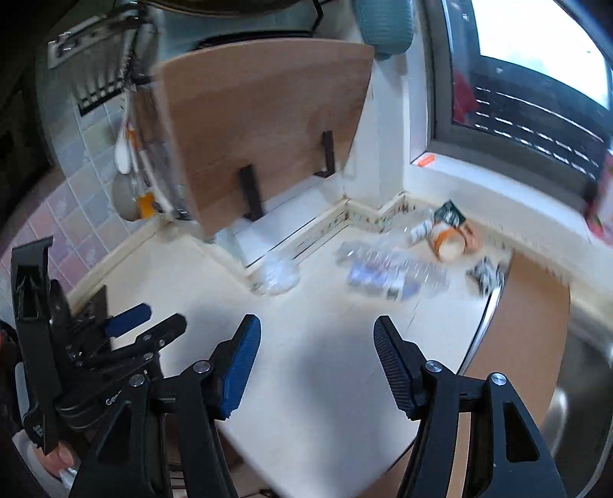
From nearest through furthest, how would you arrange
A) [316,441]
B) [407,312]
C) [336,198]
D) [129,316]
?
1. [129,316]
2. [316,441]
3. [407,312]
4. [336,198]

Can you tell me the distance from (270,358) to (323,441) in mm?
151

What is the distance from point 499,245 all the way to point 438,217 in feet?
0.549

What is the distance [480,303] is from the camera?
32.8 cm

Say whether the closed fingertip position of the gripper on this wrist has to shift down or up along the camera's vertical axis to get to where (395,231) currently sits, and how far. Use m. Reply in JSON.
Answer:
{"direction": "up", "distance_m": 0.103}

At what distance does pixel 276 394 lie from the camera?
0.967 feet

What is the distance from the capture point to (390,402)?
261mm

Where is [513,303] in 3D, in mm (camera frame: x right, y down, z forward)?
(355, 72, 305)

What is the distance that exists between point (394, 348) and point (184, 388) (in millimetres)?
82

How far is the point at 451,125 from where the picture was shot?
46.0 cm

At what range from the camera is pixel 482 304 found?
32.5cm

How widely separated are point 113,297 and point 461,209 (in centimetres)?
96.3

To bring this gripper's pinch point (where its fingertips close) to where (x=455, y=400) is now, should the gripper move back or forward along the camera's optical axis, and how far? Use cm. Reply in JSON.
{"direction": "back", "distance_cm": 7.3}

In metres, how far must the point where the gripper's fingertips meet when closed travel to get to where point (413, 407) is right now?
0.074

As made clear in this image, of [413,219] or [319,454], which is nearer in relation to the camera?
[319,454]

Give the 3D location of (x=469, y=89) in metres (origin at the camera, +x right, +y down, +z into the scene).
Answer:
(0.387, -0.429, 0.369)

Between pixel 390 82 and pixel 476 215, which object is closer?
pixel 390 82

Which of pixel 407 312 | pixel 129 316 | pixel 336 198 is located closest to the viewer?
pixel 129 316

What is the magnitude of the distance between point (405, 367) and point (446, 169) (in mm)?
520

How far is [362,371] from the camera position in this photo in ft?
0.984

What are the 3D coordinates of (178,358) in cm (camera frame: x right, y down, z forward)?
(-24.6, 17.5, 35.4)

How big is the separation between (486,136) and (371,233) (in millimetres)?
413

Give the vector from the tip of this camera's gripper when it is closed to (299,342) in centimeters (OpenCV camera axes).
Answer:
(-2.3, 8.6, 22.0)

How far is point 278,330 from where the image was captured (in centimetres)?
37.1

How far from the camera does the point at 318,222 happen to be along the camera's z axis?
47.1cm

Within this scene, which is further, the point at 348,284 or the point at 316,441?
the point at 348,284

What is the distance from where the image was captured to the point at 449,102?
16.61 inches
